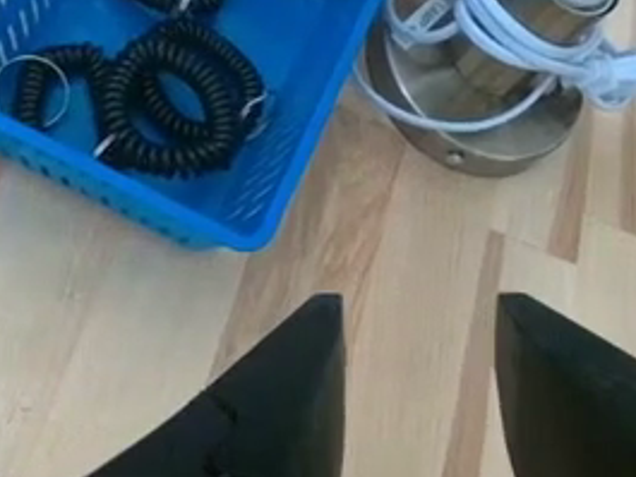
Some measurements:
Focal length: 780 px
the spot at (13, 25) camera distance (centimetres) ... 25.8
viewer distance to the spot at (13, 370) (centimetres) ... 24.7
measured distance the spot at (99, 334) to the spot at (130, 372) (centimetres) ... 1.6
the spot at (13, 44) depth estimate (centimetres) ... 26.5
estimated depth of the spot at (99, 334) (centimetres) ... 25.9
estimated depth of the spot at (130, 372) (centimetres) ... 25.8
